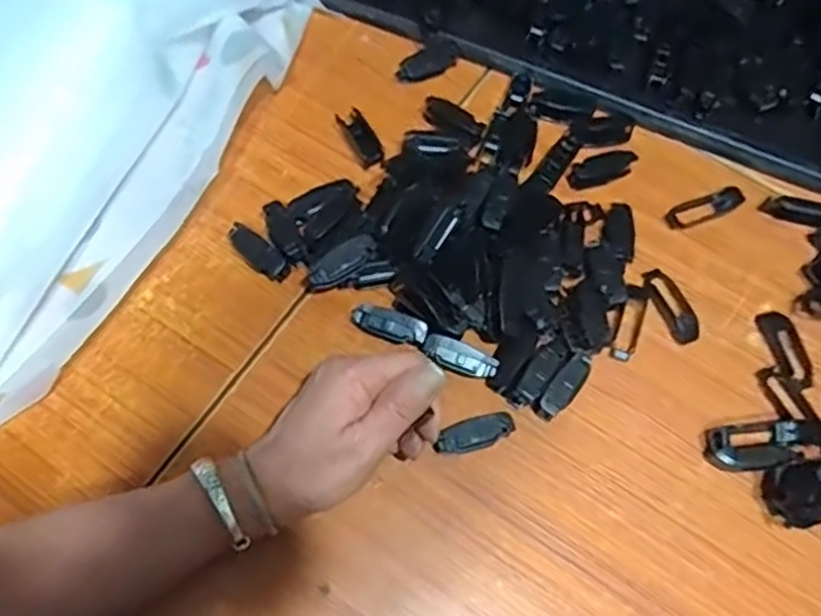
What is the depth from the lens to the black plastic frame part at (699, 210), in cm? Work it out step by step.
Edge pixels: (664, 223), (744, 194)
Physical span across the line of sight ≈ 6.1 cm
Span in the image = √((744 - 664)² + (223 - 194)²) = 85 px
Focal length ≈ 660 px
Distance from the camera = focal length × physical span / span in the image = 660 × 6.1 / 85 = 47.4 cm
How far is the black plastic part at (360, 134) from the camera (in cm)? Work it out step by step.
Edge pixels: (349, 110), (381, 164)
Physical span across the line of sight ≈ 4.6 cm
Span in the image = √((381 - 349)² + (164 - 110)²) = 63 px
Distance from the camera = focal length × physical span / span in the image = 660 × 4.6 / 63 = 48.2 cm
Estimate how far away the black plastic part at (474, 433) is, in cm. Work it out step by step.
Edge pixels: (433, 446), (514, 422)
Physical span across the line of sight ≈ 5.3 cm
Span in the image = √((514 - 433)² + (446 - 422)²) = 84 px
Distance from the camera = focal length × physical span / span in the image = 660 × 5.3 / 84 = 41.6 cm
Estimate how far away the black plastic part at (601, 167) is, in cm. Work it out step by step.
Edge pixels: (567, 183), (636, 155)
Physical span across the line of sight ≈ 5.5 cm
Span in the image = √((636 - 567)² + (183 - 155)²) = 74 px
Distance from the camera = focal length × physical span / span in the image = 660 × 5.5 / 74 = 49.1 cm
